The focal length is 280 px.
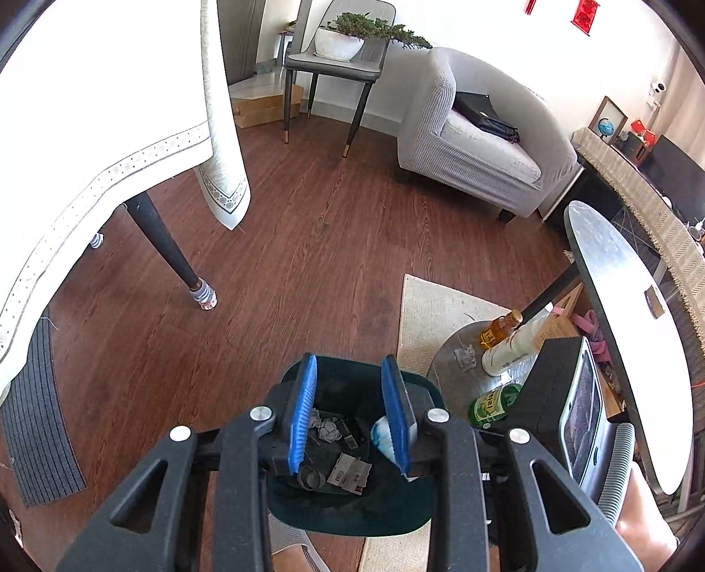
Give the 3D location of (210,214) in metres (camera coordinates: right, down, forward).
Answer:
(-0.468, -0.239, 0.807)

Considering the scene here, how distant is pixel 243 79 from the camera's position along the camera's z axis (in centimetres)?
181.8

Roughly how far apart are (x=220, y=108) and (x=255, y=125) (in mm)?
1227

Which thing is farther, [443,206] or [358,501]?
[443,206]

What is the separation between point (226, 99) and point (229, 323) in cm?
50.3

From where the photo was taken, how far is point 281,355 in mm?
608

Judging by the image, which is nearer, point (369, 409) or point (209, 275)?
point (369, 409)

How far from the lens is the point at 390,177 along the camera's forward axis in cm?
116.7

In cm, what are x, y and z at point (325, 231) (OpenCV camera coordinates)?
(-8.6, -17.5, 87.1)

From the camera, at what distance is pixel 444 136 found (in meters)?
0.875

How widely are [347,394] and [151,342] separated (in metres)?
0.490

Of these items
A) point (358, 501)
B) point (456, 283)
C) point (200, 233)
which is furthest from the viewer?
point (456, 283)

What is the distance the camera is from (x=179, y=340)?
55.8 cm

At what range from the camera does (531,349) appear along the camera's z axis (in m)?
0.437

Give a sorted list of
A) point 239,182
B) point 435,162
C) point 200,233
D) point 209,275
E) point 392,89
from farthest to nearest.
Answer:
point 392,89
point 435,162
point 200,233
point 209,275
point 239,182

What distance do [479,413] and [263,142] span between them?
4.403ft

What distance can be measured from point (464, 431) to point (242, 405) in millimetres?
566

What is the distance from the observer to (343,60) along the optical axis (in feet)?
3.060

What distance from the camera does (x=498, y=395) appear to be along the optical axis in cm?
41.3

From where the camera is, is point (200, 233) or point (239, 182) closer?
point (239, 182)

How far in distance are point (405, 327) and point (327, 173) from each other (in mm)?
715

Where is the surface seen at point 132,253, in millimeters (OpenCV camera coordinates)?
(-680, -105, 650)

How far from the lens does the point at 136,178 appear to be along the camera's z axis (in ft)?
0.676
